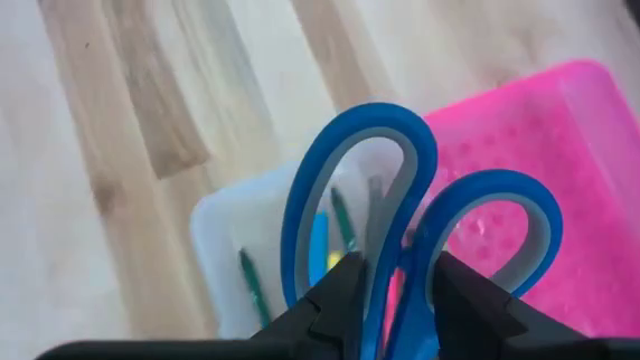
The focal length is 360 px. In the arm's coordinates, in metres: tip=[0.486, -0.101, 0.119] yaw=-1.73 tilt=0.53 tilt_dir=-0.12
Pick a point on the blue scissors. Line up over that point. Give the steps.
Blue scissors: at (420, 240)
Going straight down, the gripper lands at: (393, 265)
Gap right in the image ≈ 0.007 m
Gap up in the image ≈ 0.006 m
Image right, in the arm's axes = (cos(yaw), sin(yaw)) = (cos(-1.73), sin(-1.73)) = (-0.159, -0.987)
Image up, in the arm's axes = (-sin(yaw), cos(yaw)) = (0.987, -0.159)
Move = gap right × image right + gap up × image up = 0.007 × (-0.159, -0.987) + 0.006 × (0.987, -0.159) = (0.005, -0.008) m
Goal = tip + move = (0.486, -0.101) + (0.005, -0.008) = (0.491, -0.109) m
Distance to move = √(0.005² + (-0.008)²) = 0.009 m
Lined up already (within 0.02 m)? 0.009 < 0.02, so yes
